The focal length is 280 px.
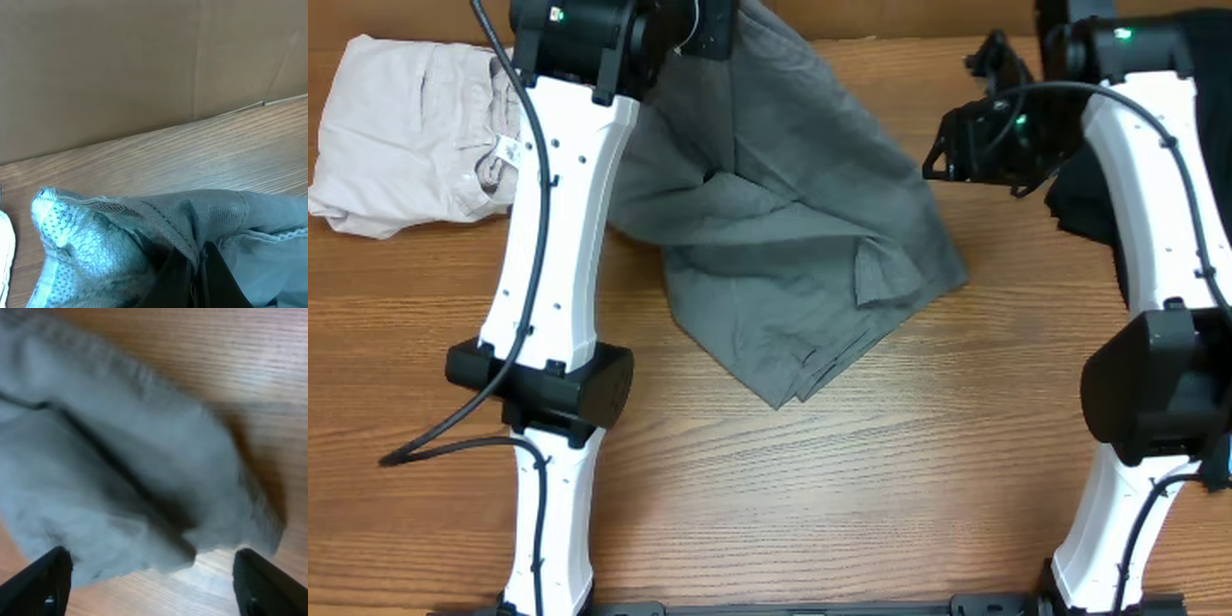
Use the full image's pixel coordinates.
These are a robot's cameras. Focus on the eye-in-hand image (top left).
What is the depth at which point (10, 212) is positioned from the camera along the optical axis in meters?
0.458

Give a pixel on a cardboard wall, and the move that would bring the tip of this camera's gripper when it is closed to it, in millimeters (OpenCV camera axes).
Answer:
(94, 69), offset (-82, -132, 243)

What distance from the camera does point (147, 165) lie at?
0.461 meters

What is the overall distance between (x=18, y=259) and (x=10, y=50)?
29.0cm

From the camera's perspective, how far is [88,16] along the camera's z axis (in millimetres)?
273

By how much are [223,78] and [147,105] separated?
120mm

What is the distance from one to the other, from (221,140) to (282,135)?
10.7 cm

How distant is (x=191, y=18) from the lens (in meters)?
0.294

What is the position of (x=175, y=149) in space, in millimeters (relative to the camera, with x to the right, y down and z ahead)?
(38, -8, 466)

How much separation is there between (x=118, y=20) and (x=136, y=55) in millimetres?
53

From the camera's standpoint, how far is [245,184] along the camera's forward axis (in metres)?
0.429

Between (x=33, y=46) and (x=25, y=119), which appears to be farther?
(x=25, y=119)

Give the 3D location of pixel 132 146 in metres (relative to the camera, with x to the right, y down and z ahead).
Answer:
(-0.034, -0.012, 0.477)

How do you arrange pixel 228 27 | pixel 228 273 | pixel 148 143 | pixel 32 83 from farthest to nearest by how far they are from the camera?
1. pixel 148 143
2. pixel 32 83
3. pixel 228 27
4. pixel 228 273

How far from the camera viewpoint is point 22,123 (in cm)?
40.6

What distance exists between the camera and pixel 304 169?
0.426m

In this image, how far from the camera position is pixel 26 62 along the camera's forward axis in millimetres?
311

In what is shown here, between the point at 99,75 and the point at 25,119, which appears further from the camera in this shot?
the point at 25,119

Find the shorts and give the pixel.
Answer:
[266, 231]
